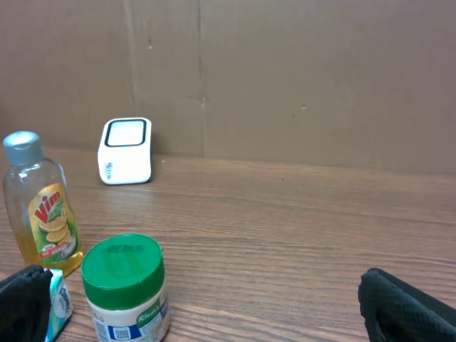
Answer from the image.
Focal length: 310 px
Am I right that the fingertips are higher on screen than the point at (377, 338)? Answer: Yes.
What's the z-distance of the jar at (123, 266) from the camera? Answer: 24.7 centimetres.
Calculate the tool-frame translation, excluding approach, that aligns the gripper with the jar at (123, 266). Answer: 7.2 centimetres left and 10.2 centimetres down.
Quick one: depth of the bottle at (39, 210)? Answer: 30.6 centimetres.
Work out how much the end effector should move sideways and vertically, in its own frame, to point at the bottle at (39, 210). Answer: 17.4 centimetres left and 9.3 centimetres down.
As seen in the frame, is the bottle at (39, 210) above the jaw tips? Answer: Yes.
